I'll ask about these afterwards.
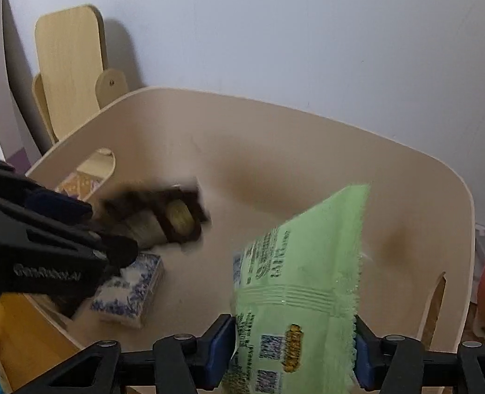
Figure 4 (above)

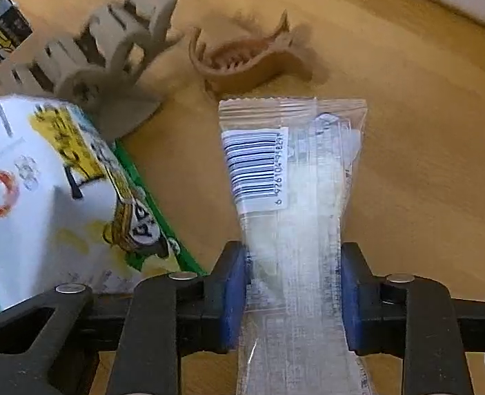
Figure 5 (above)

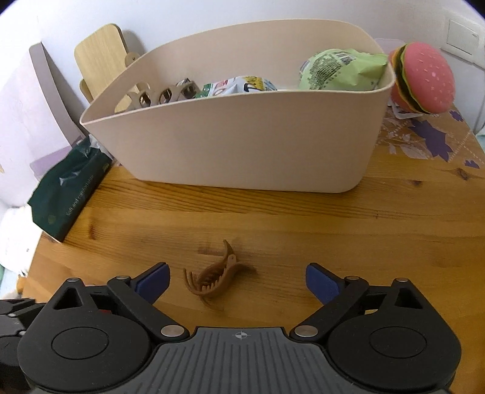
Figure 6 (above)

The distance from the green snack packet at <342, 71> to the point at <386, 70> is four centimetres.
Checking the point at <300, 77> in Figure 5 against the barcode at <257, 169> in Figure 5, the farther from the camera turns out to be the point at <300, 77> in Figure 5.
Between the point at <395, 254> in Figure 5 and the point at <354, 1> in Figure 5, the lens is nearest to the point at <395, 254> in Figure 5.
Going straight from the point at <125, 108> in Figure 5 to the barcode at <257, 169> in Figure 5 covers twelve centimetres.
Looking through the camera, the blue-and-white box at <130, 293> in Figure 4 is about twenty-four centimetres away.
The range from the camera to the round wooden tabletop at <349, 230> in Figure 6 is sixteen centimetres.
